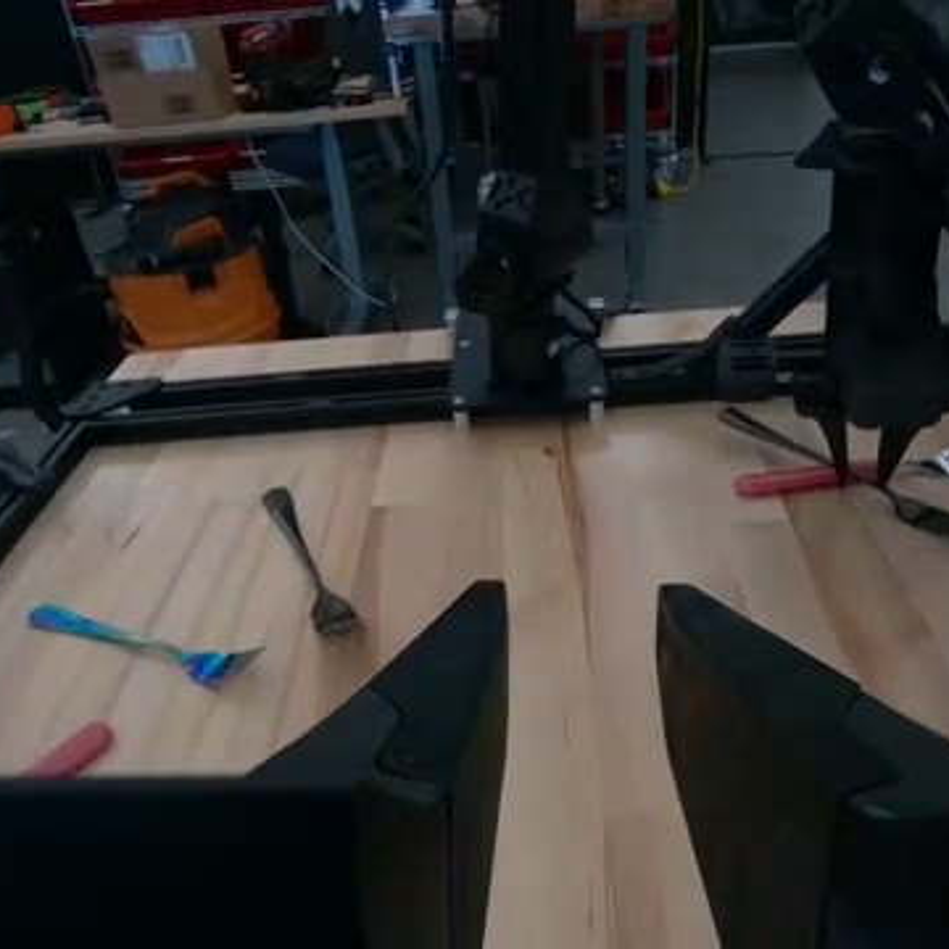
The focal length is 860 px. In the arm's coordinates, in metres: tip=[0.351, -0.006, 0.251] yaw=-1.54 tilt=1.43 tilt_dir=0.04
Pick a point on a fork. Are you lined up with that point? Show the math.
Fork: at (336, 618)
Going straight down, the gripper lands: below the picture
Error right in the picture ≈ -0.136 m
Error up in the picture ≈ 0.311 m
Picture right, in the arm's axes = (cos(yaw), sin(yaw)) = (cos(-1.54), sin(-1.54)) = (0.031, -1.000)
Picture up, in the arm's axes = (-sin(yaw), cos(yaw)) = (1.000, 0.031)
Move = error right × picture right + error up × picture up = -0.136 × (0.031, -1.000) + 0.311 × (1.000, 0.031) = (0.307, 0.146) m
Target = tip + move = (0.351, -0.006) + (0.307, 0.146) = (0.658, 0.140) m
Length of the move = √(0.307² + 0.146²) = 0.340 m
Lined up (within 0.02 m)? 0.340 ≥ 0.02, so no
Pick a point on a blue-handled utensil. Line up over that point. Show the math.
Blue-handled utensil: at (212, 668)
Going straight down, the gripper lands: below the picture
Error right in the picture ≈ -0.200 m
Error up in the picture ≈ 0.276 m
Picture right, in the arm's axes = (cos(yaw), sin(yaw)) = (cos(-1.54), sin(-1.54)) = (0.031, -1.000)
Picture up, in the arm's axes = (-sin(yaw), cos(yaw)) = (1.000, 0.031)
Move = error right × picture right + error up × picture up = -0.200 × (0.031, -1.000) + 0.276 × (1.000, 0.031) = (0.270, 0.209) m
Target = tip + move = (0.351, -0.006) + (0.270, 0.209) = (0.621, 0.203) m
Length of the move = √(0.270² + 0.209²) = 0.341 m
Lined up to begin with (within 0.02 m)? 0.341 ≥ 0.02, so no
